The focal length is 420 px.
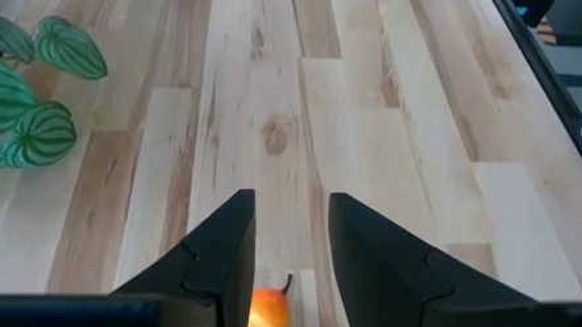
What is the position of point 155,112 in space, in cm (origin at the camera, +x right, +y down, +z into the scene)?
(-11.7, -4.4, 35.4)

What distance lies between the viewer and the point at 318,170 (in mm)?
334

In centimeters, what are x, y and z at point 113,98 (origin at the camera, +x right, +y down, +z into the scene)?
(-15.7, -5.7, 35.9)

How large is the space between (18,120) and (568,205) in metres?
0.399

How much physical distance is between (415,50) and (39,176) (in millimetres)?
359

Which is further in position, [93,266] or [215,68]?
[215,68]

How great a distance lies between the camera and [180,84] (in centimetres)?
37.4

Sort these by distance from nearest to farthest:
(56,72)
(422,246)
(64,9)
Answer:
(422,246)
(56,72)
(64,9)

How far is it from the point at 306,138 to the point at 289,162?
0.091ft

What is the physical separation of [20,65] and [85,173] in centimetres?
14.8

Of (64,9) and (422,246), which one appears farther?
(64,9)

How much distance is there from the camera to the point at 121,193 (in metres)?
0.306

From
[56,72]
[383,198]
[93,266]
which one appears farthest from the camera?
[56,72]

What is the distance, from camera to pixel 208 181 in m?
0.319

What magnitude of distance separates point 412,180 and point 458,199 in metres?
0.036

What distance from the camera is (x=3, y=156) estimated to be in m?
0.274

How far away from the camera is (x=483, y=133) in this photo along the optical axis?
1.210 feet

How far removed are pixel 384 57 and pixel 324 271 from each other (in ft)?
0.749

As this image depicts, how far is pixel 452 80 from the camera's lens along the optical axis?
15.92 inches

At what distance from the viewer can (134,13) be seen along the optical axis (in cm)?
42.9

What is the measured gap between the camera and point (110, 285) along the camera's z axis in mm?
267

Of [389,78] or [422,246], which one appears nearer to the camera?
[422,246]

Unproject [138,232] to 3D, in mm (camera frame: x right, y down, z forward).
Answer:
(-107, 48, 290)
